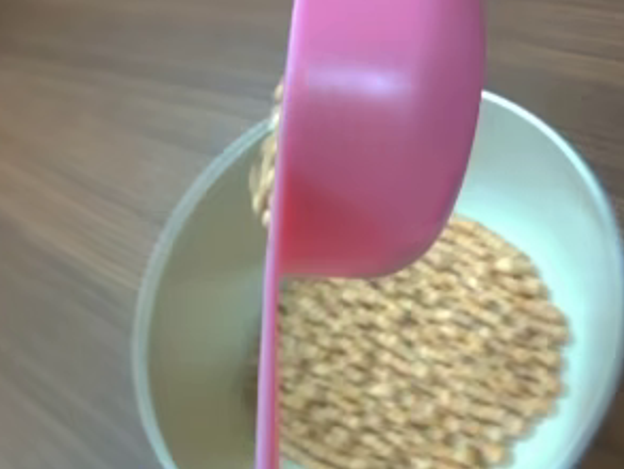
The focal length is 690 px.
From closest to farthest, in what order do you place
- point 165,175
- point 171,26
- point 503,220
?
point 503,220 → point 165,175 → point 171,26

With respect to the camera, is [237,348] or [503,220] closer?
[503,220]

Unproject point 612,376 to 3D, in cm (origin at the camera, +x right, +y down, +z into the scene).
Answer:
(7.8, 3.7, 18.3)

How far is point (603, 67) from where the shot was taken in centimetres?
33.7

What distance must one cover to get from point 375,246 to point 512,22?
282mm

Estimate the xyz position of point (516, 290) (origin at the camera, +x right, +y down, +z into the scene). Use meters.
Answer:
(0.075, 0.021, 0.260)

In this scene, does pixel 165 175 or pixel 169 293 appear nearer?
pixel 169 293

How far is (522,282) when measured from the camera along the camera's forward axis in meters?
0.261

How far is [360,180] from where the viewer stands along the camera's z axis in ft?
0.391

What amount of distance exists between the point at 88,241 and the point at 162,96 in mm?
112

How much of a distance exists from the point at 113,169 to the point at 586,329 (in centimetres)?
32.9

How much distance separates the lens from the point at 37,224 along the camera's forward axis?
1.565 feet

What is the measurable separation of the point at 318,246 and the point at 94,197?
0.366 meters

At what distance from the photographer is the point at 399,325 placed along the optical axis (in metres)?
0.267

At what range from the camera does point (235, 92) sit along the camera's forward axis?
1.448 ft

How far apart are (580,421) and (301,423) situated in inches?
4.46

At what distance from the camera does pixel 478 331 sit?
0.846 feet

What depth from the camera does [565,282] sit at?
0.252 metres

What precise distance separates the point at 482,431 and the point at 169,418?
11.3 cm

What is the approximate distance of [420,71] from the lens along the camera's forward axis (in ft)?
0.382

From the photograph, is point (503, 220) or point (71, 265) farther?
point (71, 265)

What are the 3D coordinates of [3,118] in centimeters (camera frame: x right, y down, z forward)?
(-25.3, -9.5, 55.2)

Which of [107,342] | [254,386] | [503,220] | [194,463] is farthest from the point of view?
[107,342]
